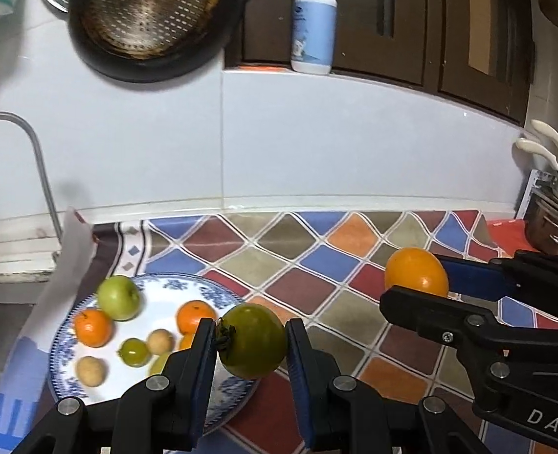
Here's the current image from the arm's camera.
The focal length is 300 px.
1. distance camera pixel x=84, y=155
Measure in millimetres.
355mm.
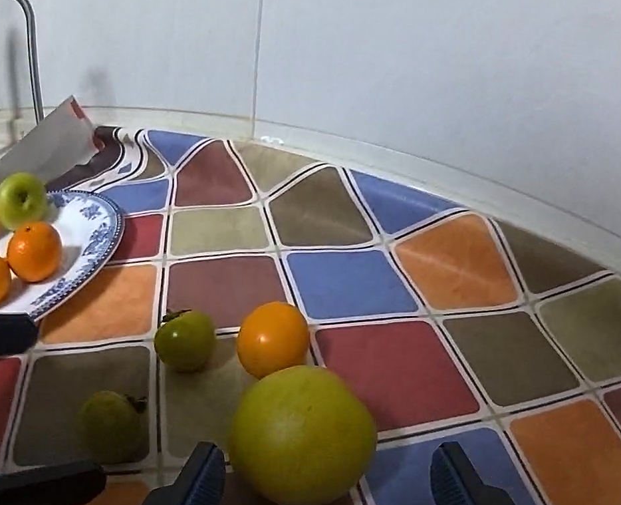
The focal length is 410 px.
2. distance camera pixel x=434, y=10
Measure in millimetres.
240mm.
